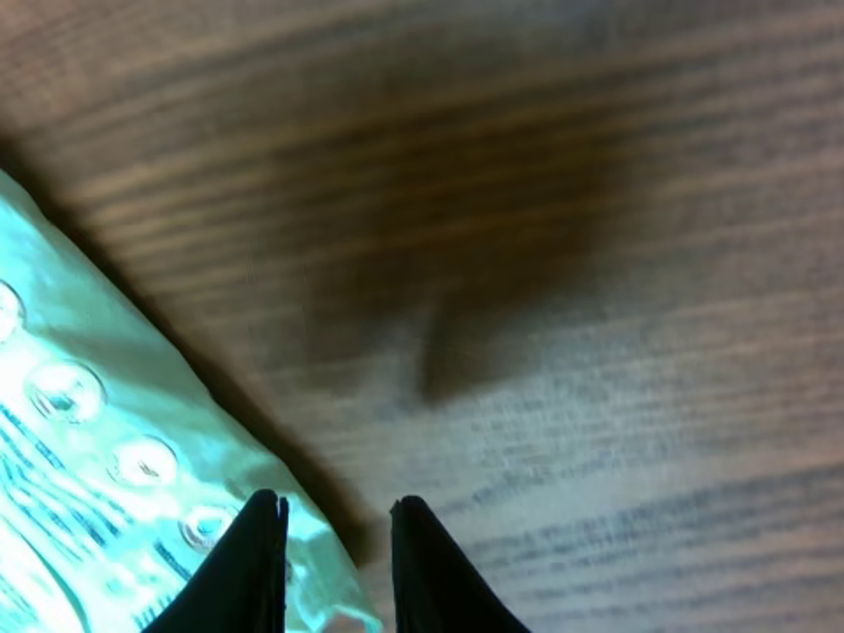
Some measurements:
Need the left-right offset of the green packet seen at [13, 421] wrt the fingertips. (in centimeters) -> Should be 6.0 cm to the left.
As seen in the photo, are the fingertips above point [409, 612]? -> Yes.
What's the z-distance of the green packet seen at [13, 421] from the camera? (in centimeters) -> About 10.0 cm from the camera.
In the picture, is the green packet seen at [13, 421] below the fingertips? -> No.
